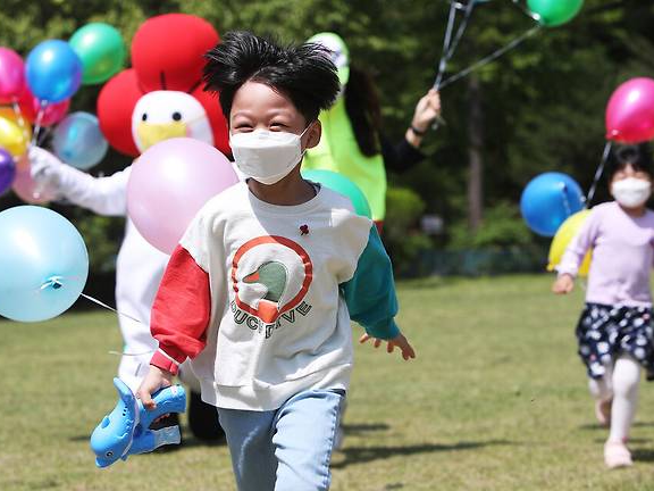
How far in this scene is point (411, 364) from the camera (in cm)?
2211

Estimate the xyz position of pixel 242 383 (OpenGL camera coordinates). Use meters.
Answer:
(-0.25, -0.41, -7.00)

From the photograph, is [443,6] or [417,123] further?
[443,6]

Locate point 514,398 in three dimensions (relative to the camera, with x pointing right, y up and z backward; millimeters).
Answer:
(1372, -1115, -17221)

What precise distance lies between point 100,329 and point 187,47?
21.3m

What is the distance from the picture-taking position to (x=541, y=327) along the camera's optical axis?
29238 millimetres

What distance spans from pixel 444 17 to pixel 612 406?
52708mm

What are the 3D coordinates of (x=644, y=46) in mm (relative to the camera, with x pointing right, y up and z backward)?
(9765, 6132, -72577)

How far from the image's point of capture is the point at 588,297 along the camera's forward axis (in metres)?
12.9

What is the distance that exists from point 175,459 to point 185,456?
8.8 inches

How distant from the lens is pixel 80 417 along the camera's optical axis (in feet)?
52.9

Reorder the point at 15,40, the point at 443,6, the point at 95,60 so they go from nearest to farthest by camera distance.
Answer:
1. the point at 95,60
2. the point at 15,40
3. the point at 443,6

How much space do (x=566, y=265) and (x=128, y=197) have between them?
4088 millimetres

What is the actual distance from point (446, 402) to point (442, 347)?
27.8 feet

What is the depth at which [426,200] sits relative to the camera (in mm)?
74942

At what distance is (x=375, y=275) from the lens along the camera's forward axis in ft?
24.7

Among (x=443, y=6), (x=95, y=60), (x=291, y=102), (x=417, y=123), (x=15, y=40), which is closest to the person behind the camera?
(x=291, y=102)

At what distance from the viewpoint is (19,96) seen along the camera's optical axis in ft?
47.5

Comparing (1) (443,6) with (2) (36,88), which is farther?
(1) (443,6)

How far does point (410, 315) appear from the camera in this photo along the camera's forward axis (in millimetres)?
34846

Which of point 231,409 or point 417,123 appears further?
point 417,123

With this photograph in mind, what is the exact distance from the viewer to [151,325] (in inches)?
276

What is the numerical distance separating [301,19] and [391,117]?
1272 centimetres
